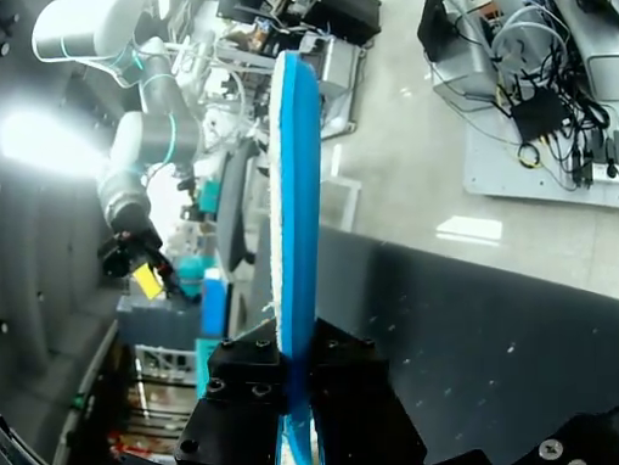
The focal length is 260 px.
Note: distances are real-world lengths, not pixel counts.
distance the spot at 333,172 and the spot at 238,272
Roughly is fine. Between the spot at 333,172 and the spot at 238,272, the distance is 1.0 meters.
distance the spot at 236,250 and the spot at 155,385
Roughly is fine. Between the spot at 236,250 and the spot at 155,385, the distance is 3.9 meters.
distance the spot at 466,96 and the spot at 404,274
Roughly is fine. Between the spot at 466,96 and the spot at 404,274, the distance is 0.8 meters.
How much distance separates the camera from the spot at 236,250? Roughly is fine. The camera's distance to the spot at 236,250 comes out to 1.3 meters.
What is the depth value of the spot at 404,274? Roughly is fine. From the lens, the spot at 404,274 is about 0.2 meters away.
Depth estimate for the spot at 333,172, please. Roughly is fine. Along the camera's viewing axis, the spot at 333,172 is 1.9 meters out.
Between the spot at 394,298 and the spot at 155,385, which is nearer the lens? Between the spot at 394,298 and the spot at 155,385, the nearer to the camera turns out to be the spot at 394,298.
